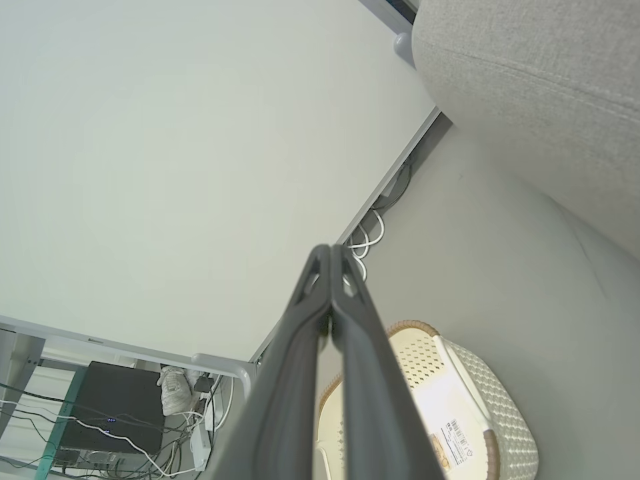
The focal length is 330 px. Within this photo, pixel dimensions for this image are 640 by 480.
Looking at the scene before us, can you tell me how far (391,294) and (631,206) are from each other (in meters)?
0.561

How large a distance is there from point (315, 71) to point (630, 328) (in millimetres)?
614

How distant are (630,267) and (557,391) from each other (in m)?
0.180

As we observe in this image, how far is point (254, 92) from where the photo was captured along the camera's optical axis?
0.601m

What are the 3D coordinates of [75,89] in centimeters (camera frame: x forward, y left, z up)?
(53.8, 40.6, 25.1)

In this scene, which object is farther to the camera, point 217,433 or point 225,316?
point 217,433

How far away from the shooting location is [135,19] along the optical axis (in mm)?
505

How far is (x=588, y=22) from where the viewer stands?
15.9cm

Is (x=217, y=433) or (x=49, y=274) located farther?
(x=217, y=433)

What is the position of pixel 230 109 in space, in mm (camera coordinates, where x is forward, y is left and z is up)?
(608, 166, 242)

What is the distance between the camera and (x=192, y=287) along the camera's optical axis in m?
0.813

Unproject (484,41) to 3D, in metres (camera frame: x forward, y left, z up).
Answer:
(0.238, -0.125, 0.152)

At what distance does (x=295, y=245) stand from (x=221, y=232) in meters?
0.176

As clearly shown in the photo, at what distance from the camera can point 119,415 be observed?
166.2 centimetres

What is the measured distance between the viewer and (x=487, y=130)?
0.956ft

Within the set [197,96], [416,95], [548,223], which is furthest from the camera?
[416,95]

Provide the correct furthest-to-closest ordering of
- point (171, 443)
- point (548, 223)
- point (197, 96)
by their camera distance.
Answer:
point (171, 443) → point (197, 96) → point (548, 223)

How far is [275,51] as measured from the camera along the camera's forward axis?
0.571 m

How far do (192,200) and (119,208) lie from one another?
0.462 feet

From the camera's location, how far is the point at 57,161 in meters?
0.594

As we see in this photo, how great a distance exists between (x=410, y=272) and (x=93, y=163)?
2.147 feet

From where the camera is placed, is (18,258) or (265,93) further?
(18,258)

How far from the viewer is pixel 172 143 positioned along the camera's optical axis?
0.618 metres
